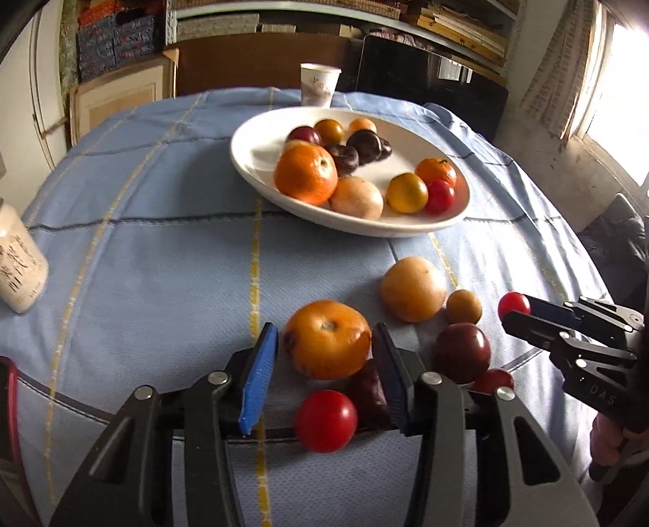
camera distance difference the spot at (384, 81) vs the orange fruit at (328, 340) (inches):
34.6
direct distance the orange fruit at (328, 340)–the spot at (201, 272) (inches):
4.3
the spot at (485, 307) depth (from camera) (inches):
7.3
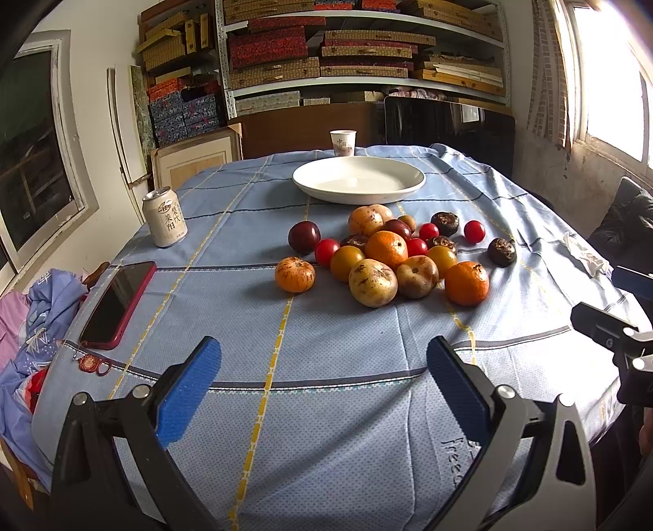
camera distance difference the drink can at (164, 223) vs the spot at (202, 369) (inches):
9.9
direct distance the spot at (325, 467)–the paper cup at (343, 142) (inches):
27.3
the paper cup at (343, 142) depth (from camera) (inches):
24.6
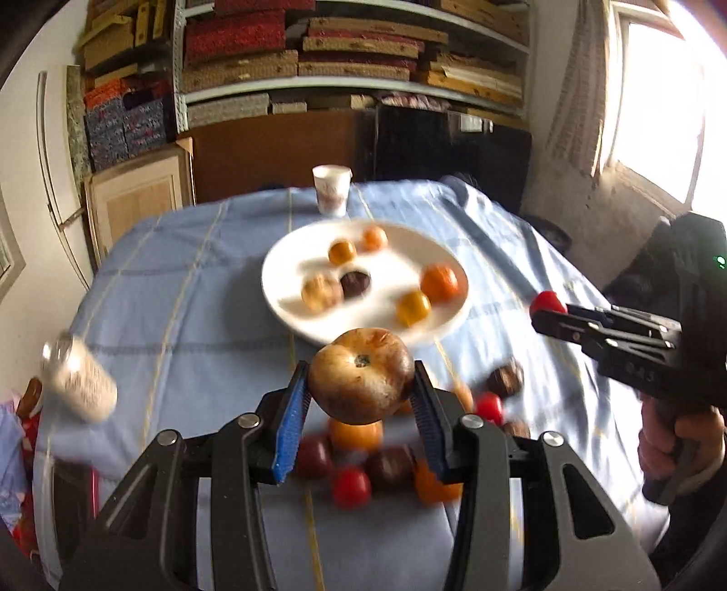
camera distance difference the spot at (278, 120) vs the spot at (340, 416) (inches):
37.0
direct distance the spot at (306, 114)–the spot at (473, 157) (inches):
34.5
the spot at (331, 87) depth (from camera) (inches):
42.6
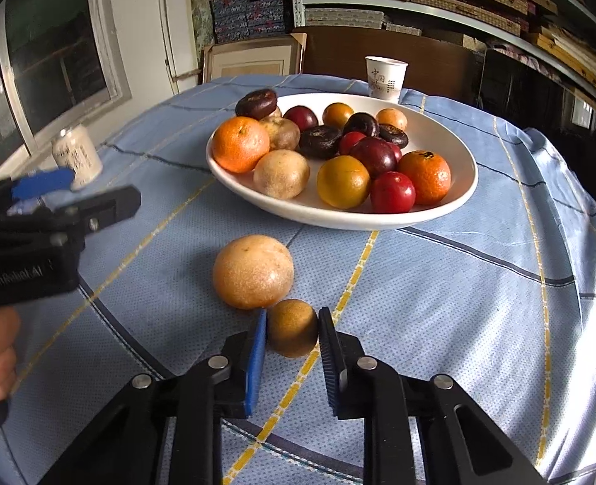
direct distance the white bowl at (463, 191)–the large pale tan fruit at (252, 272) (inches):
6.2
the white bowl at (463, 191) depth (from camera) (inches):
6.2
